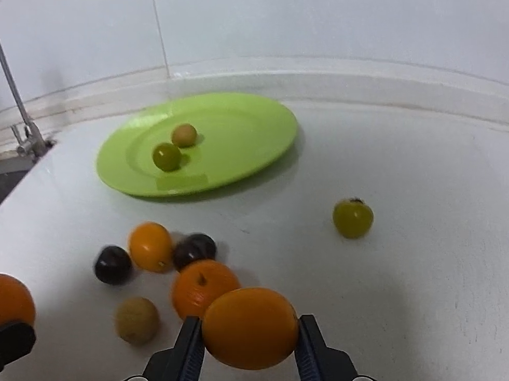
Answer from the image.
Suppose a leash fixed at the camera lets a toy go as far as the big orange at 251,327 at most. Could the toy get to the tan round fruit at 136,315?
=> no
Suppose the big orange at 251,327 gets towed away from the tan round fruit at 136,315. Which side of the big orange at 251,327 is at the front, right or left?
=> right
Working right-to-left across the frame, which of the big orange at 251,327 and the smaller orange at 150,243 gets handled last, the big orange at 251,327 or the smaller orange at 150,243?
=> the smaller orange
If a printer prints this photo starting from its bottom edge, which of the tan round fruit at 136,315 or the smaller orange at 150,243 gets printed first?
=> the tan round fruit
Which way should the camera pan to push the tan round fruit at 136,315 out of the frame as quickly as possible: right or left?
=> right
